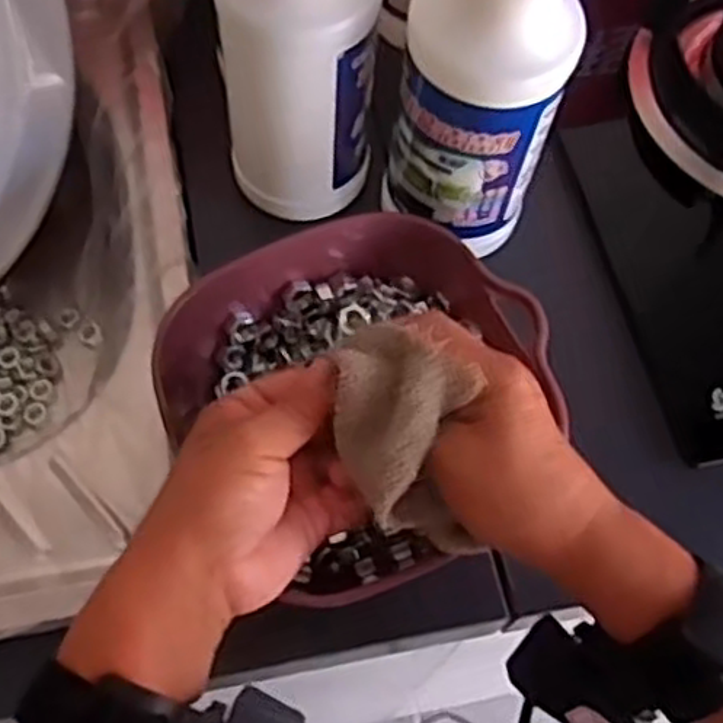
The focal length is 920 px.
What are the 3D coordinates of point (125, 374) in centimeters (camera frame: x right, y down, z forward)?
(-13.1, 0.7, 50.9)

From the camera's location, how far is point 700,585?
35.9 centimetres

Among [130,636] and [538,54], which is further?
[538,54]

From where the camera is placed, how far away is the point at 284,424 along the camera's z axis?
0.381m

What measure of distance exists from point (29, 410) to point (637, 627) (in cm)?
43.4

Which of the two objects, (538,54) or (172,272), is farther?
(172,272)

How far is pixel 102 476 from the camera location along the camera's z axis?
48.7cm

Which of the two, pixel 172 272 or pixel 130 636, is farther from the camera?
pixel 172 272

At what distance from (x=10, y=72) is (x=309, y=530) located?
0.343 m

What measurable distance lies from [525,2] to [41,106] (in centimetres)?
31.9

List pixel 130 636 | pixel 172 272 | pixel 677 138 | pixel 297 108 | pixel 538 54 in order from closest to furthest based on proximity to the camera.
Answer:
1. pixel 130 636
2. pixel 538 54
3. pixel 297 108
4. pixel 172 272
5. pixel 677 138

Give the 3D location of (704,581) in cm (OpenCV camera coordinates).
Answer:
(13.1, 8.3, 36.1)

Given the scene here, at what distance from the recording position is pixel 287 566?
0.392 metres

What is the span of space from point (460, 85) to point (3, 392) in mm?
390

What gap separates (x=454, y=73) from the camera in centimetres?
42.4

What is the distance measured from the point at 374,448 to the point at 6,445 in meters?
0.349

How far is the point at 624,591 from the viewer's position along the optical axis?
0.359 m

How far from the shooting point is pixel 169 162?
562mm

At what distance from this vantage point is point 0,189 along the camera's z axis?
575 millimetres

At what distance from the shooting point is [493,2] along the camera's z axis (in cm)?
39.8

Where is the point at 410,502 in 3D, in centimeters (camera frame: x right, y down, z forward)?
(2.1, 6.0, 40.0)

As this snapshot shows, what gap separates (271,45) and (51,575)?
28.4cm

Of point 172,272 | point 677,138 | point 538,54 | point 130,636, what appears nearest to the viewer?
point 130,636
